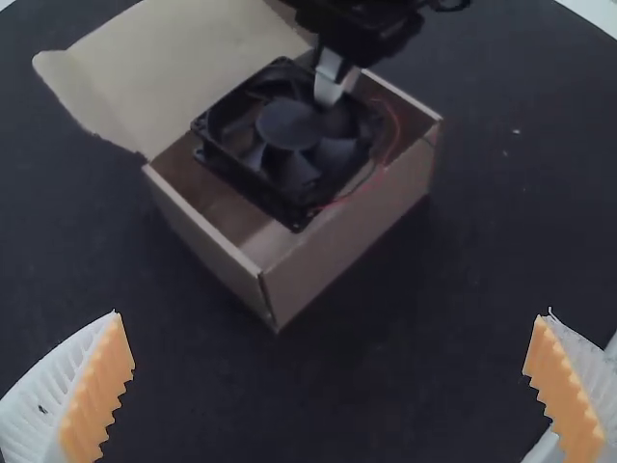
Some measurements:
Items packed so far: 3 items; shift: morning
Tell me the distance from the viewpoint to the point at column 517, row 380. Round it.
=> 14 inches
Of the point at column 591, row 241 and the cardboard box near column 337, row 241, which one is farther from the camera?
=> the point at column 591, row 241
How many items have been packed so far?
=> 3 items
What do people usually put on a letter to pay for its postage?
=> A stamp
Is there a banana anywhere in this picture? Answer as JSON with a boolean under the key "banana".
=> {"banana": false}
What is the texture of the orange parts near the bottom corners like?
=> They have a jagged, ridged edge like saw teeth.
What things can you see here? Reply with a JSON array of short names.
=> ["black fan", "open cardboard box", "red wire", "dark surface", "gripper fingers"]
